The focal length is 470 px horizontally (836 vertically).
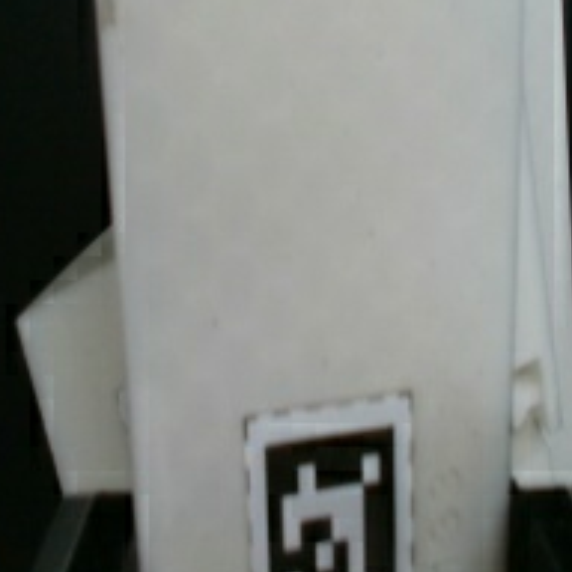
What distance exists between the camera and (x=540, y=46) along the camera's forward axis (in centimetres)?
23.6

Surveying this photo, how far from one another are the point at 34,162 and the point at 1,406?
0.077 meters

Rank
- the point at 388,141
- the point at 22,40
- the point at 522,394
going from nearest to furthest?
the point at 388,141 → the point at 522,394 → the point at 22,40

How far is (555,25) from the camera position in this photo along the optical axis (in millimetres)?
234

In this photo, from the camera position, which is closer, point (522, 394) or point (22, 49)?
point (522, 394)

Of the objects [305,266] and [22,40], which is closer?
[305,266]

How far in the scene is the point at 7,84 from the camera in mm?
233

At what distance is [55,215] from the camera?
242mm

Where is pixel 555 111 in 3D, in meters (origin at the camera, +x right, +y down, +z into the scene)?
(0.139, -0.051, 0.241)

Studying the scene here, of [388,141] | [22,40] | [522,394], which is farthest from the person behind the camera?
[22,40]

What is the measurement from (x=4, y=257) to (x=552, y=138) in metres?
0.284

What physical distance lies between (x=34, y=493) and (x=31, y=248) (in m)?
0.077

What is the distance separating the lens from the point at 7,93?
0.234 m

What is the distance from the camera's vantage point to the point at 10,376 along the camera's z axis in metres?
0.253

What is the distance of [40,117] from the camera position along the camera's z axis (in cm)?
23.6

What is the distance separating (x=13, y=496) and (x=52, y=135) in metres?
0.114

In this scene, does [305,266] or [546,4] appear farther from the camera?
[546,4]

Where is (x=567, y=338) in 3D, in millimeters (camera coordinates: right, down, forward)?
(153, 16, 254)

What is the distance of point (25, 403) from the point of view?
25.5cm

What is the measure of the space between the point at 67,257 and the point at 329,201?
214 mm

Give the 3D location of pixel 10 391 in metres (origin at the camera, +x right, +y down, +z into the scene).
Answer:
(-0.146, 0.031, 0.254)

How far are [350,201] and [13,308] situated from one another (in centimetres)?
23.6

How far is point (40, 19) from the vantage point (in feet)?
0.753
